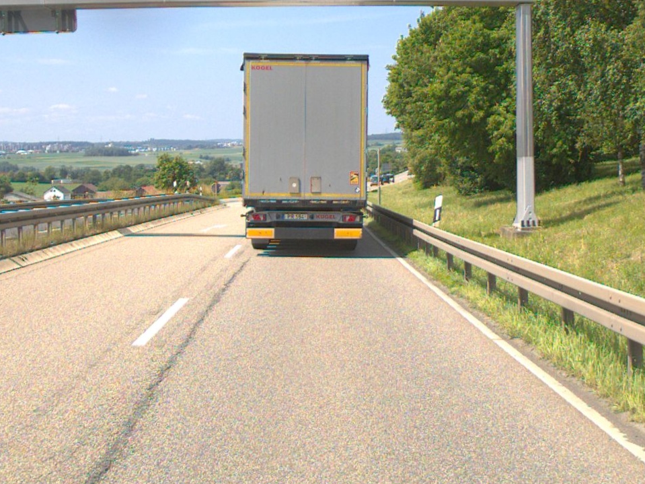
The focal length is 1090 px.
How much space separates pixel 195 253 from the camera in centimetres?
2353

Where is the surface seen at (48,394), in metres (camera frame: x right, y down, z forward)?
(-2.00, 1.06, 7.96)

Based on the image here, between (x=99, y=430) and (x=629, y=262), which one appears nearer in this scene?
(x=99, y=430)

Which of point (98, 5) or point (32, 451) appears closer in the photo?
point (32, 451)

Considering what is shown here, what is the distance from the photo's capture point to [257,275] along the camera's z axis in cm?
1814

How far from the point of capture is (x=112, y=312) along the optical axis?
13.0 m

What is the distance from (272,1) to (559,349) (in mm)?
20102

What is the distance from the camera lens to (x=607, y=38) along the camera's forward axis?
30177mm

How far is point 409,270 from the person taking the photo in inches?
765

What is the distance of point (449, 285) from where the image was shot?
53.2 feet

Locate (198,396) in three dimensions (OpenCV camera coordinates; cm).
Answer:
(-92, 108, 804)

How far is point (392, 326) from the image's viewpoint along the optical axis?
11840 mm

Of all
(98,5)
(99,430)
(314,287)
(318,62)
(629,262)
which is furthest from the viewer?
(98,5)

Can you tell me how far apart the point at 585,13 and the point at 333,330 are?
2245 centimetres

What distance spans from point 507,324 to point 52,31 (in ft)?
69.6

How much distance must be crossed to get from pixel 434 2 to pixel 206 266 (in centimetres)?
1145

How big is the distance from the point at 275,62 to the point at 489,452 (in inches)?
619

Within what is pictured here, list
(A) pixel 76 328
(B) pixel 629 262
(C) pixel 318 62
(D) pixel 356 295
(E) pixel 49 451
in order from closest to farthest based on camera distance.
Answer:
1. (E) pixel 49 451
2. (A) pixel 76 328
3. (D) pixel 356 295
4. (B) pixel 629 262
5. (C) pixel 318 62

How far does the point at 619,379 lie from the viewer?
7.92m

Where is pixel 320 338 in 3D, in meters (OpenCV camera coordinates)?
(-0.02, 0.92, 10.90)

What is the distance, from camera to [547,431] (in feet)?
22.7

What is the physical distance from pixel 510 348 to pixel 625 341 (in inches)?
73.9
